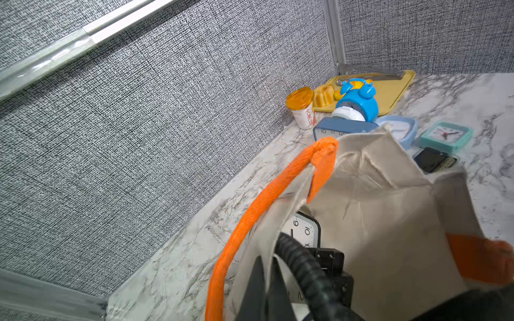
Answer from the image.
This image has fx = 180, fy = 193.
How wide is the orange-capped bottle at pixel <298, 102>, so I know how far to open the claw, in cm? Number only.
7.2
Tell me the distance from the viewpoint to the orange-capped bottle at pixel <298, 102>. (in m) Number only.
0.577
